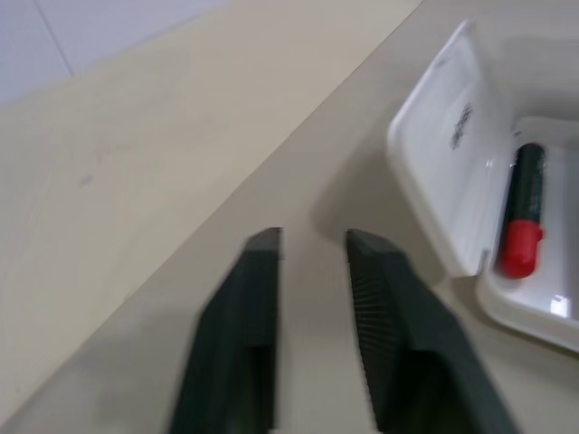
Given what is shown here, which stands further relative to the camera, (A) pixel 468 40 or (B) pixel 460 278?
(A) pixel 468 40

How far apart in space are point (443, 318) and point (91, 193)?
0.299m

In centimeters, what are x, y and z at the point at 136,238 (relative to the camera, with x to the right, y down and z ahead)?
(-10.5, 1.3, 24.4)

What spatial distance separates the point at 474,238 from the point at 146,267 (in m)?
0.192

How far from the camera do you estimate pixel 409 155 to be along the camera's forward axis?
0.146 metres

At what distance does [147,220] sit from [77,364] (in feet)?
0.359

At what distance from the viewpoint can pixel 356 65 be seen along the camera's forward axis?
42.0cm

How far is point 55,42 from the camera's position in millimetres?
445

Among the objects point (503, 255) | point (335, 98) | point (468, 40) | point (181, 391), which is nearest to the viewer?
point (181, 391)

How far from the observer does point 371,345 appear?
0.242 ft

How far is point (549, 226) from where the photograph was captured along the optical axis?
20.7 centimetres

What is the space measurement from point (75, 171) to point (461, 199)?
31.6cm

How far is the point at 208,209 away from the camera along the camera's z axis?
260mm

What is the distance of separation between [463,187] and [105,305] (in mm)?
210

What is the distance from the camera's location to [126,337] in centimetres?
18.4

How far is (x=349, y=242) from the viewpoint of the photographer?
9.4cm

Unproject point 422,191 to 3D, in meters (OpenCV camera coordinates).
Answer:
(0.055, -0.011, 0.145)

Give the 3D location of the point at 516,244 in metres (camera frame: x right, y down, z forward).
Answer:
(0.119, 0.014, 0.184)

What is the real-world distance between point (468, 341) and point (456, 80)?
19.1 centimetres

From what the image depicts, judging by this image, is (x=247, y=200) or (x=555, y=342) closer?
(x=555, y=342)

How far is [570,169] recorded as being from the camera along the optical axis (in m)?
0.241

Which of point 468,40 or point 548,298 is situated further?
point 468,40

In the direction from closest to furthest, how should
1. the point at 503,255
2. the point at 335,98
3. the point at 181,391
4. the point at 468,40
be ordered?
the point at 181,391, the point at 503,255, the point at 468,40, the point at 335,98
